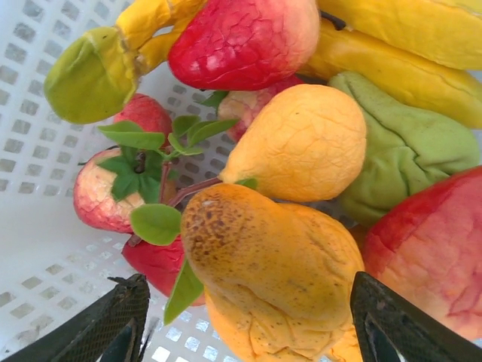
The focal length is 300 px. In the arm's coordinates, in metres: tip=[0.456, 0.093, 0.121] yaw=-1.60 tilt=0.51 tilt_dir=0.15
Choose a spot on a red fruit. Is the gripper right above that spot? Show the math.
Red fruit: at (239, 44)
Spot straight below the gripper: (250, 288)
Error right in the picture ≈ -0.007 m
Error up in the picture ≈ 0.094 m
Picture right, in the arm's axes = (cos(yaw), sin(yaw)) = (cos(-1.60), sin(-1.60)) = (-0.029, -1.000)
Picture up, in the arm's axes = (-sin(yaw), cos(yaw)) = (1.000, -0.029)
Move = error right × picture right + error up × picture up = -0.007 × (-0.029, -1.000) + 0.094 × (1.000, -0.029) = (0.094, 0.004) m
Goal = tip + move = (0.456, 0.093) + (0.094, 0.004) = (0.550, 0.097) m
Length of the move = √(0.094² + 0.004²) = 0.094 m
Lined up (within 0.02 m)? 0.094 ≥ 0.02, so no
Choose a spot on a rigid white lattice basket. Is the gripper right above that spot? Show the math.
Rigid white lattice basket: at (57, 262)
Spot straight below the gripper: (250, 288)
Error right in the picture ≈ -0.109 m
Error up in the picture ≈ -0.005 m (measured in the arm's xy plane; from this camera angle, the point appears above the landing spot)
Picture right, in the arm's axes = (cos(yaw), sin(yaw)) = (cos(-1.60), sin(-1.60)) = (-0.029, -1.000)
Picture up, in the arm's axes = (-sin(yaw), cos(yaw)) = (1.000, -0.029)
Move = error right × picture right + error up × picture up = -0.109 × (-0.029, -1.000) + (-0.005) × (1.000, -0.029) = (-0.002, 0.109) m
Goal = tip + move = (0.456, 0.093) + (-0.002, 0.109) = (0.454, 0.202) m
Length of the move = √((-0.002)² + 0.109²) = 0.109 m
Lined up (within 0.02 m)? 0.109 ≥ 0.02, so no
